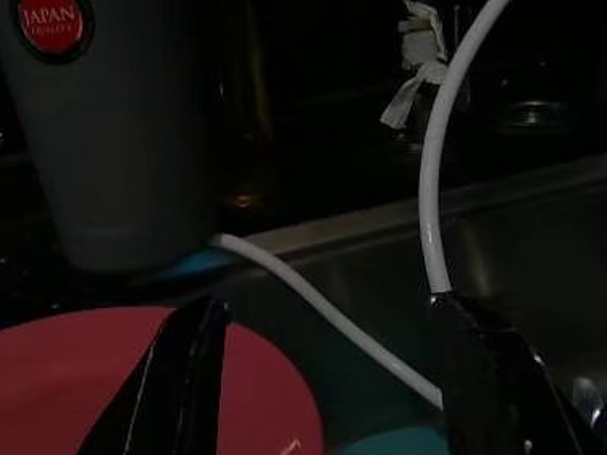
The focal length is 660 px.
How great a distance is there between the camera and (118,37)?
14.36 inches

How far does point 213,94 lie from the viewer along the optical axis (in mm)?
458

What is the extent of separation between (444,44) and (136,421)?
47.1 cm

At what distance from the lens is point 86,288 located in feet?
1.388

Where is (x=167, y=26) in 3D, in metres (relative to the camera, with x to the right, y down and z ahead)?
(-0.079, -0.116, 0.384)

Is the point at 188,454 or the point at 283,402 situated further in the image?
the point at 283,402

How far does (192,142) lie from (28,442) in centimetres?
20.8

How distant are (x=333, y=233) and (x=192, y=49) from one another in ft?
0.542

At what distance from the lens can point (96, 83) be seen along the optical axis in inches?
14.60

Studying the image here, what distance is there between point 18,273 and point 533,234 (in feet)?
1.258

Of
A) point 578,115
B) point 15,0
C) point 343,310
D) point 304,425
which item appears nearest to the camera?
point 304,425

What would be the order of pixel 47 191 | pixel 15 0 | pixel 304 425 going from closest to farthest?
1. pixel 304 425
2. pixel 15 0
3. pixel 47 191

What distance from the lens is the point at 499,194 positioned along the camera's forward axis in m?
0.522

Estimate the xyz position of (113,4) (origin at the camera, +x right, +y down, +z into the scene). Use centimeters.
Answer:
(-10.2, -12.0, 35.7)

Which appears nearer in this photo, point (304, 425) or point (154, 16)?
point (304, 425)

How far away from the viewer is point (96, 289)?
0.424 m

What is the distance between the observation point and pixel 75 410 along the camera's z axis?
30.5 centimetres

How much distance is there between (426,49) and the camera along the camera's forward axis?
1.657 feet

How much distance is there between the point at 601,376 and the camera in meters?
0.575

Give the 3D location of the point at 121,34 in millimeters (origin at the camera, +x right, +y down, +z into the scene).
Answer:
(-100, -106, 365)

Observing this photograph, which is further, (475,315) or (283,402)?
(283,402)

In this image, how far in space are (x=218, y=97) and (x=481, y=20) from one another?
0.178 meters

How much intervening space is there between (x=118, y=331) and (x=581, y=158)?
390mm
